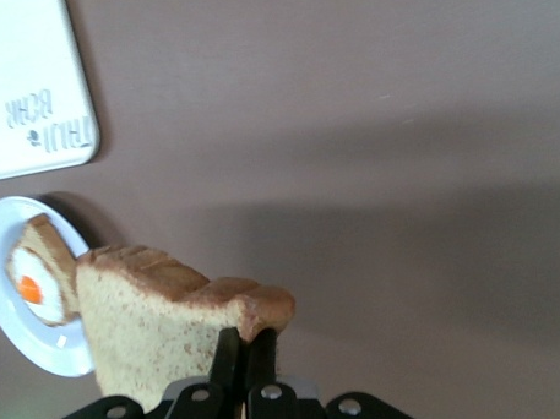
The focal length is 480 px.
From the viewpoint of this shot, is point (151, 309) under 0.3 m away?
Yes
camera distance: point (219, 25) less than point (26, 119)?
Yes
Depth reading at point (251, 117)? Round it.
Somewhere near 0.39 m.
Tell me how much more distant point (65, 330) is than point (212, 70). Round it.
Something like 0.15 m.
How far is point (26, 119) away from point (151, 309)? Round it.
I get 0.43 m.
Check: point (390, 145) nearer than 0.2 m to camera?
No
